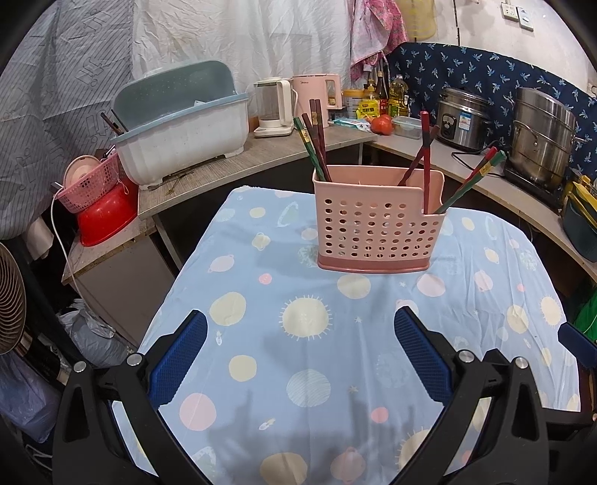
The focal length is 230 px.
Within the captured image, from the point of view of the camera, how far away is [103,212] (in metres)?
0.501

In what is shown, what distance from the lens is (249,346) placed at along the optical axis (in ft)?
0.860

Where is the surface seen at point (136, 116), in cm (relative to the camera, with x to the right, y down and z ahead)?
(-53.5, -41.5, 52.9)

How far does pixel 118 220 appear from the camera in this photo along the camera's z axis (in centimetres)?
53.3

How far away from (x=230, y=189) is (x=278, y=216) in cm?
20.7

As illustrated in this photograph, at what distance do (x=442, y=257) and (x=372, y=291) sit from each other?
15.3 centimetres

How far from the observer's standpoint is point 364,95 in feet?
2.941

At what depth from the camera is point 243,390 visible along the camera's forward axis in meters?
0.216

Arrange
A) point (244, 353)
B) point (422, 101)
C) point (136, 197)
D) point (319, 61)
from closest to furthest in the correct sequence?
point (244, 353) → point (136, 197) → point (319, 61) → point (422, 101)

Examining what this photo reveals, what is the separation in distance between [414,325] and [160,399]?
104 millimetres

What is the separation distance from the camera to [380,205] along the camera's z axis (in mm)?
269

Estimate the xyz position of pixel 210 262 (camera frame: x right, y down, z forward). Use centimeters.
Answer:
(-15.2, 3.5, 37.4)

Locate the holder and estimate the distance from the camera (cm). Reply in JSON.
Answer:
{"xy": [377, 220], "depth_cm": 28.6}

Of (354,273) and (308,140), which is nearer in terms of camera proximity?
(308,140)

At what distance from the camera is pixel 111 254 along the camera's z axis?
0.473 meters

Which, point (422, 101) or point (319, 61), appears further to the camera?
point (422, 101)

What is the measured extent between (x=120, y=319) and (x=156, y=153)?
554 millimetres

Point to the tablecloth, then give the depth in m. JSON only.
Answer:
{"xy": [261, 335], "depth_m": 0.274}

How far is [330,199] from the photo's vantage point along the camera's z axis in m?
0.284
